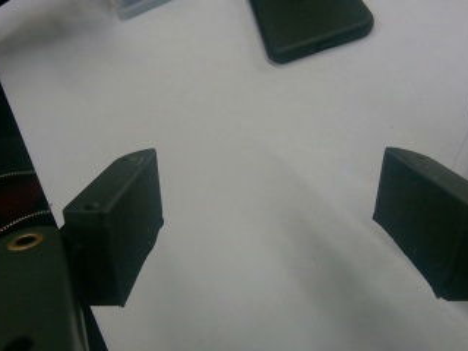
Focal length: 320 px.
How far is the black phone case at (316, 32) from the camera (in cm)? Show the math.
Real size ≈ 7.9 cm
Edges: (261, 32), (369, 32)
Size in pixels = 369 - 261 = 108 px
Depth = focal length × real size / size in pixels = 320 × 7.9 / 108 = 23.4 cm
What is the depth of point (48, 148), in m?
0.251
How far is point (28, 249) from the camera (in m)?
0.067
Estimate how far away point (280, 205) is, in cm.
17.1
